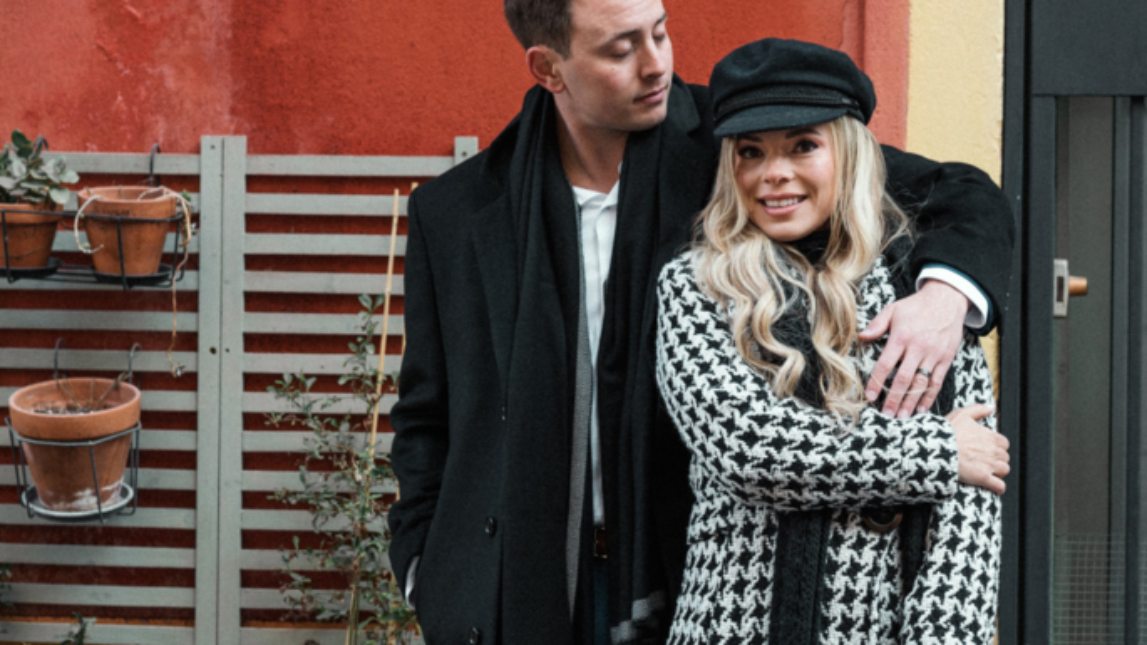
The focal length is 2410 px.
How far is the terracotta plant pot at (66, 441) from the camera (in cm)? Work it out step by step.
Edges: (58, 365), (58, 515)
Physical size ≈ 29.5 cm
Size in the image = 515 − 365 = 150 px
Depth = focal length × physical size / size in the image = 2410 × 29.5 / 150 = 474.0 cm
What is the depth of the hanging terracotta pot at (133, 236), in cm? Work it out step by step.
Edges: (76, 224), (190, 223)
Physical size ≈ 22.5 cm
Size in the image = √((190 − 76)² + (224 − 223)²) = 114 px
Depth = focal length × physical size / size in the image = 2410 × 22.5 / 114 = 475.7 cm
